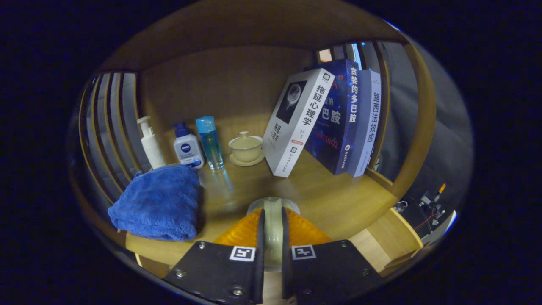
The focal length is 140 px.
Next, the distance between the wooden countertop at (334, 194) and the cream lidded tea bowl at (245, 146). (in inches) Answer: 8
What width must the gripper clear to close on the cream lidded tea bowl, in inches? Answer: 3
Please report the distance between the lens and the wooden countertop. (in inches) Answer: 9
